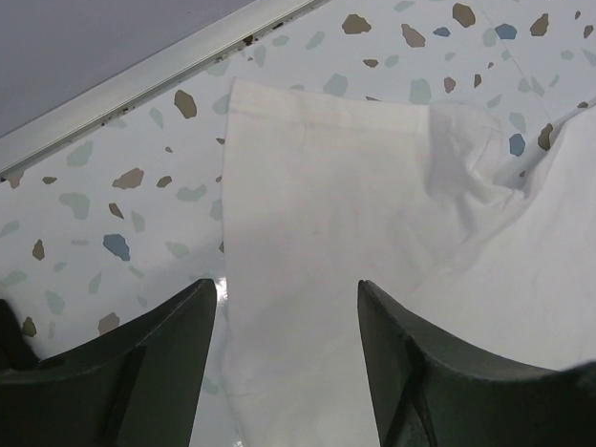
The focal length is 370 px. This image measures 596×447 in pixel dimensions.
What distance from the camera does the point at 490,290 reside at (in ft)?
0.809

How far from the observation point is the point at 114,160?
0.244m

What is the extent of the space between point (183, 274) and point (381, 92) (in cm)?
18.0

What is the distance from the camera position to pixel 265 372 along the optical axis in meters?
0.239

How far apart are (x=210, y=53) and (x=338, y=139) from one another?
0.359 feet

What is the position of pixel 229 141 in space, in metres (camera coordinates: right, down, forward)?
(-0.045, -0.054, 0.247)

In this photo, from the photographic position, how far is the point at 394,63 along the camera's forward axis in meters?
0.254

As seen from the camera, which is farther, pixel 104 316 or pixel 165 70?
pixel 165 70

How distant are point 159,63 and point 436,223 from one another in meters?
0.221

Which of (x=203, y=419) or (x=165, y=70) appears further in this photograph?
(x=165, y=70)

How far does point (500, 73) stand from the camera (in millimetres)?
257

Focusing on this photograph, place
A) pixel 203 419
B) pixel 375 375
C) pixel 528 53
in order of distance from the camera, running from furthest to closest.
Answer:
pixel 528 53, pixel 203 419, pixel 375 375

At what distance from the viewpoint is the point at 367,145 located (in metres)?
0.249

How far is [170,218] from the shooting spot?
0.243m

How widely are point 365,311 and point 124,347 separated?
7.9cm

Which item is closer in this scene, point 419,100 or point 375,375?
point 375,375

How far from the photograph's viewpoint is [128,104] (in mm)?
263

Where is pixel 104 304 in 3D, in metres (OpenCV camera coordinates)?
(-0.124, 0.052, 0.239)

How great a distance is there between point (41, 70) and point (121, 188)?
8.1 centimetres

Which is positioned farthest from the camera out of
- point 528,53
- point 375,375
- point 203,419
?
point 528,53

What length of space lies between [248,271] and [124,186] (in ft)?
0.321

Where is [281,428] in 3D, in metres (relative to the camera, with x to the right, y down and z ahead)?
(-0.011, 0.132, 0.237)

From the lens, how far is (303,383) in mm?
239
